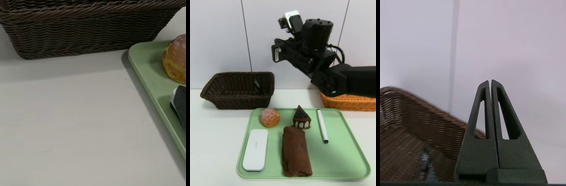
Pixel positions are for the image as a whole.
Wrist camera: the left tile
Taking depth into account, the point at (119, 96) and the point at (109, 144) are 8.3 cm apart.
The straight-line distance between the point at (0, 181) and the point at (48, 125) is 9.1 cm.
The z-distance from the camera to the point at (48, 125) is 33.7 cm.
The distance from the point at (24, 185) to the point at (57, 101) is 12.8 cm.
The point at (75, 31) lies at roughly 39.7 cm from the camera.
The point at (109, 144) lies at roughly 32.7 cm from the camera.
The point at (57, 101) has a depth from the camera of 36.9 cm.
